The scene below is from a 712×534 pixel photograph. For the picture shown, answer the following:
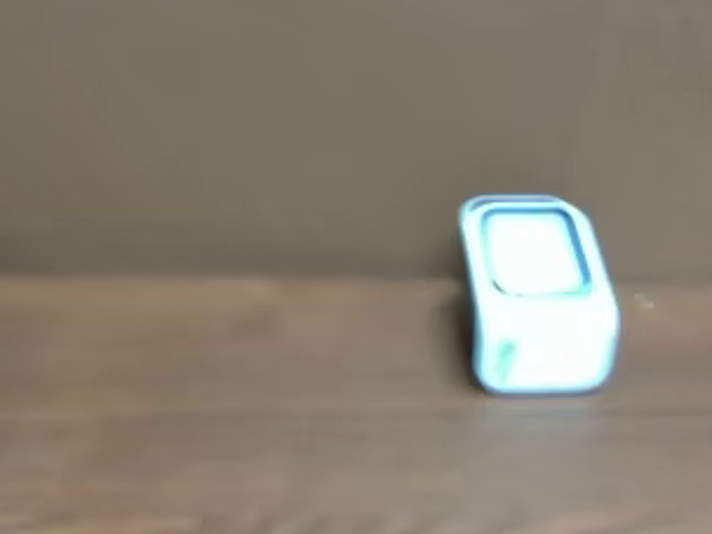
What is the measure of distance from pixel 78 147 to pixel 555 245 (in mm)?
375

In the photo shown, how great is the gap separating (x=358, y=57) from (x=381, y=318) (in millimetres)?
195

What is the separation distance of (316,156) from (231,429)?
232 millimetres

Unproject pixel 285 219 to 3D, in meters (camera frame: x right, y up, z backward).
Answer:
(-0.059, 0.038, -0.639)

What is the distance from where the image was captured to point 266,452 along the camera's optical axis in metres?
0.467

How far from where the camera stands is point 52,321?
58.1 centimetres

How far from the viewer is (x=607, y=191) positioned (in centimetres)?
61.8

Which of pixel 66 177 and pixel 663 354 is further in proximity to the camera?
pixel 66 177

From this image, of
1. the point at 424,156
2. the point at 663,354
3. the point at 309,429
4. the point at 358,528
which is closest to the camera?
the point at 358,528

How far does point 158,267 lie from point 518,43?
1.132ft

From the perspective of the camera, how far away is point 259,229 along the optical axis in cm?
64.4

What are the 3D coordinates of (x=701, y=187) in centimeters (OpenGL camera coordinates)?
(27.6, 6.3, -61.5)

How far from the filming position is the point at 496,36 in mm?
557

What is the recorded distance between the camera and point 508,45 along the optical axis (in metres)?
0.561

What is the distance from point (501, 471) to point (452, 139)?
0.863ft

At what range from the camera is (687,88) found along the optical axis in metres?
0.575

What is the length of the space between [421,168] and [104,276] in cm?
28.2

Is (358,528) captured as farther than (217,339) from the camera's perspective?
No

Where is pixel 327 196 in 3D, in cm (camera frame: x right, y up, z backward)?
(-2.3, 5.6, -62.6)

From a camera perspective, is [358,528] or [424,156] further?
[424,156]

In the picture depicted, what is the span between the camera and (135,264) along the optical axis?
664mm

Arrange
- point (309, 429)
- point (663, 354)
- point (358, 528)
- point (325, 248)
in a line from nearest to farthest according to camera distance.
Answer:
point (358, 528) → point (309, 429) → point (663, 354) → point (325, 248)

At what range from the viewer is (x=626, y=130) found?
1.944 feet
